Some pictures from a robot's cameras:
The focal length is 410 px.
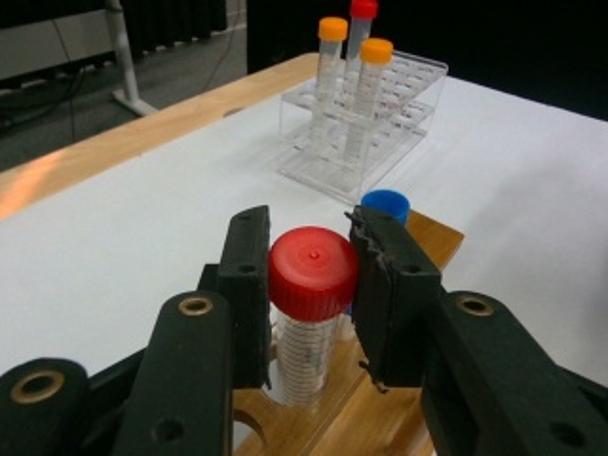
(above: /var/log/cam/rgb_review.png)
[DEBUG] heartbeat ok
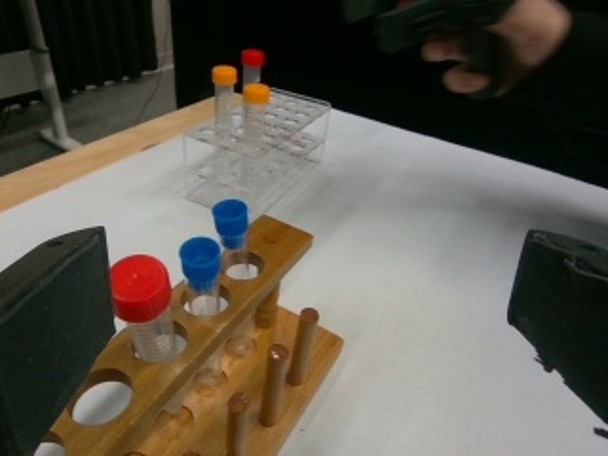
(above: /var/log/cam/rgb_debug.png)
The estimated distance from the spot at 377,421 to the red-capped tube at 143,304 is 174 mm.
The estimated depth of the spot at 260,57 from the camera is 395 mm.
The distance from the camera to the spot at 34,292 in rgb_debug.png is 60 mm.
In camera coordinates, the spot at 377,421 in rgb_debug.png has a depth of 244 mm.
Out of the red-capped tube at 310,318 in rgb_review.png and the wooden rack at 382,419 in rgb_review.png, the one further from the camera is the wooden rack.
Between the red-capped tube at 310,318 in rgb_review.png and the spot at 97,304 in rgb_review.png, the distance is 208 mm.
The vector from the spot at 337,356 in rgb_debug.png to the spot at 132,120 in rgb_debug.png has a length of 2058 mm.
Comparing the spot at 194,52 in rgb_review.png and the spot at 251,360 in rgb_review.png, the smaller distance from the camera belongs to the spot at 251,360 in rgb_review.png.
